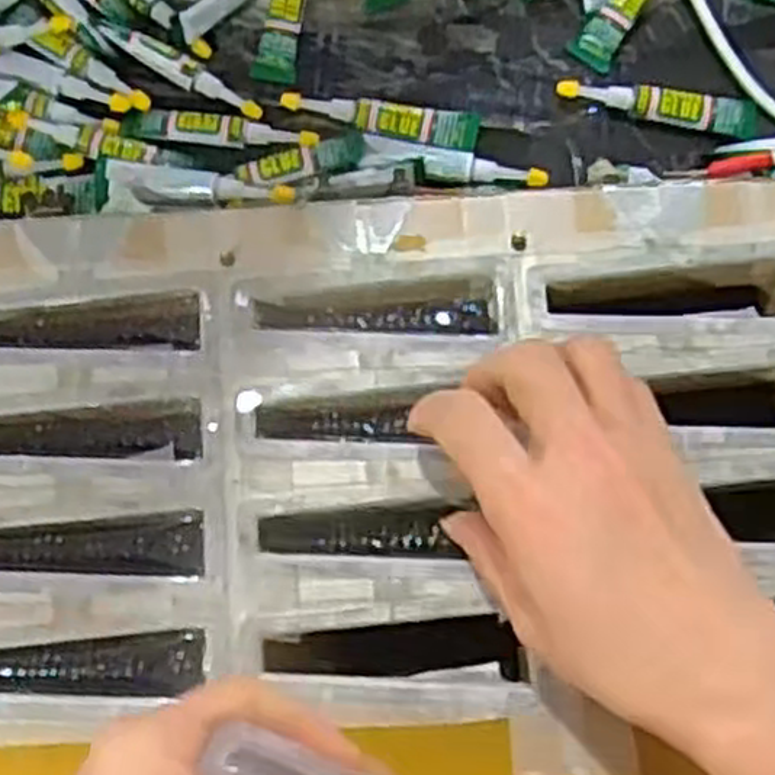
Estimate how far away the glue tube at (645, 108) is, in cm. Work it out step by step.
Edges: (556, 84), (757, 122)
True span ≈ 8.8 cm
Apparent span = √((757 − 556)² + (122 − 84)²) = 205 px
Focal length ≈ 1060 px
Depth = focal length × true span / apparent span = 1060 × 8.8 / 205 = 45.5 cm
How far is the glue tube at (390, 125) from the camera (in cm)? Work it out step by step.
Edges: (278, 104), (478, 134)
True span ≈ 8.7 cm
Apparent span = √((478 − 278)² + (134 − 104)²) = 202 px
Depth = focal length × true span / apparent span = 1060 × 8.7 / 202 = 45.7 cm
